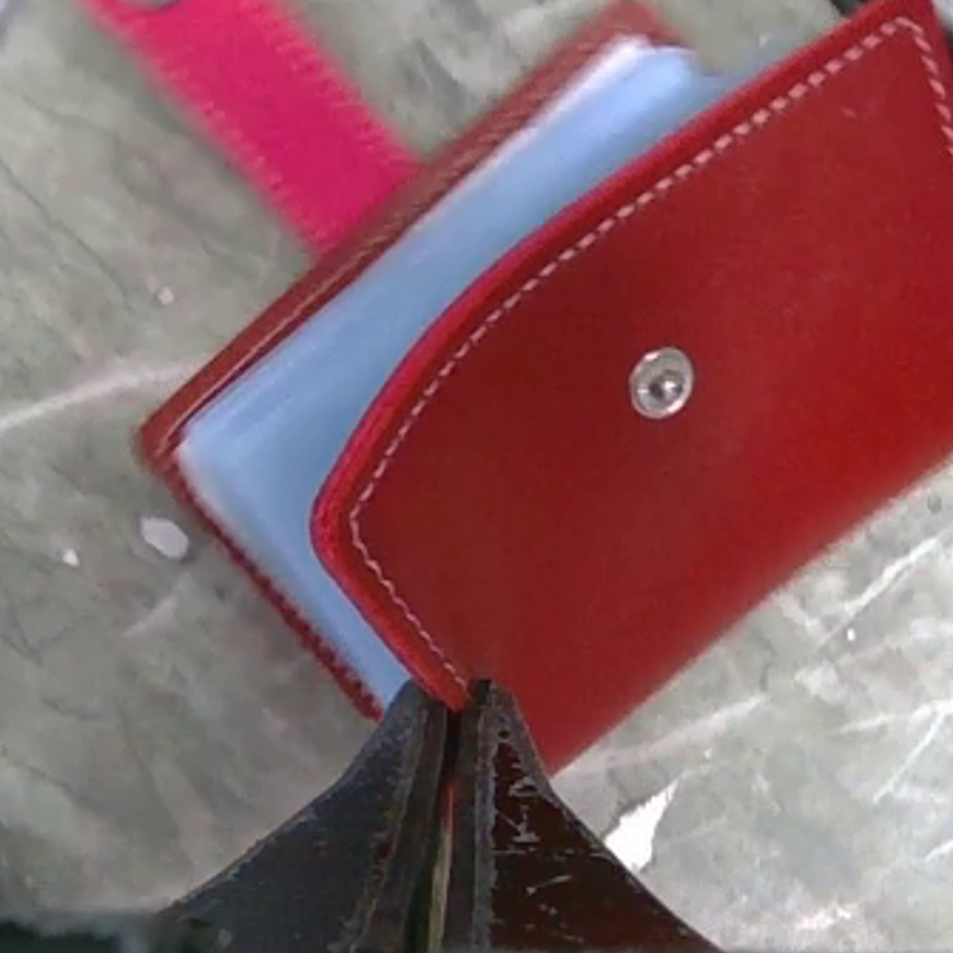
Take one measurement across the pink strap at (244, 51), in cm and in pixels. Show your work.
Actual size ≈ 2.3 cm
Opposite edges: (183, 108), (292, 8)
Apparent size = √((292 - 183)² + (108 - 8)²) = 148 px
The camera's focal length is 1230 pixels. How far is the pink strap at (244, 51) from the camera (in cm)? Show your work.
Depth = focal length × actual size / apparent size = 1230 × 2.3 / 148 = 19.1 cm
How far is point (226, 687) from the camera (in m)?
0.196
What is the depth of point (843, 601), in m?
0.195
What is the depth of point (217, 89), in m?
0.188
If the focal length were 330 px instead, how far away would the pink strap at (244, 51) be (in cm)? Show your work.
Depth = focal length × actual size / apparent size = 330 × 2.3 / 148 = 5.1 cm
